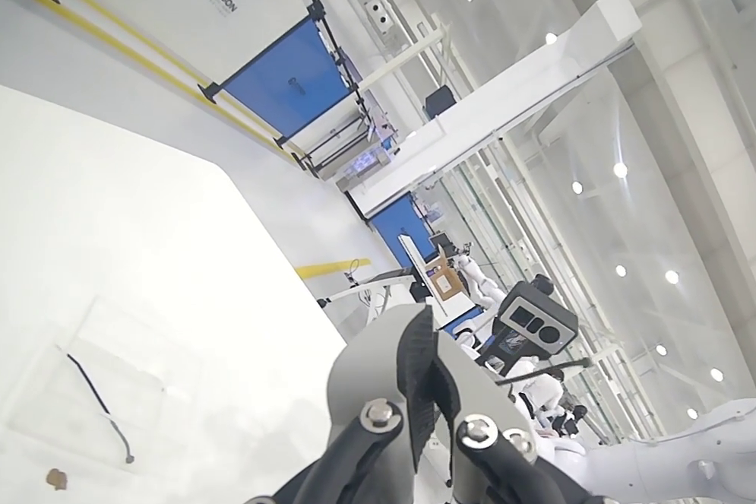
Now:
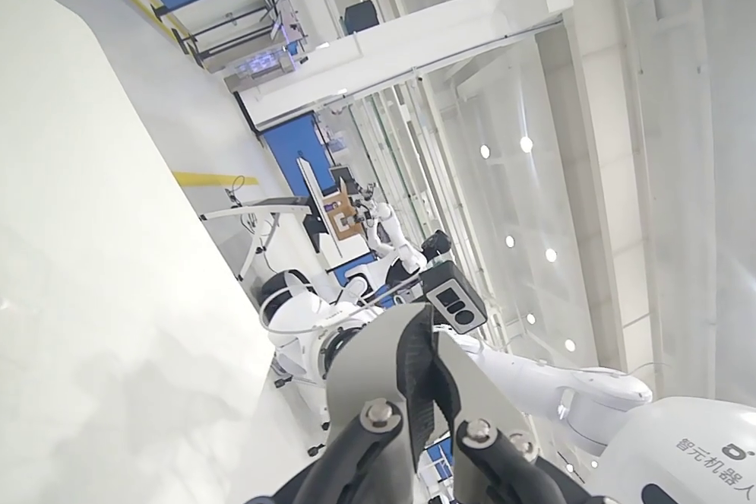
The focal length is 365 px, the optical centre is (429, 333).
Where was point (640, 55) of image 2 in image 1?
[728, 52]
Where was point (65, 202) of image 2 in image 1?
[214, 309]
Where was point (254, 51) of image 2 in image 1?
[356, 154]
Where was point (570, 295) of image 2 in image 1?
[707, 317]
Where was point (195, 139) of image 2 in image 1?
[316, 236]
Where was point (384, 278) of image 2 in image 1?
[491, 330]
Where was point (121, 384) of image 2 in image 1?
[255, 452]
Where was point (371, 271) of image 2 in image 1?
[476, 324]
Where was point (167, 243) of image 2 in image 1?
[291, 328]
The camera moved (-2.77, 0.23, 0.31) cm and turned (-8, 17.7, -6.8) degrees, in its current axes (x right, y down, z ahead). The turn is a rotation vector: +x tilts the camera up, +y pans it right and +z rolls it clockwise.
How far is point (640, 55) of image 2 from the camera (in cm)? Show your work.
Same point in image 1: (728, 52)
Lens distortion: too large to triangulate
Depth ≈ 294.9 cm
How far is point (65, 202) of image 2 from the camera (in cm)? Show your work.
Same point in image 1: (214, 309)
Lens distortion: too large to triangulate
Depth ≈ 32.5 cm
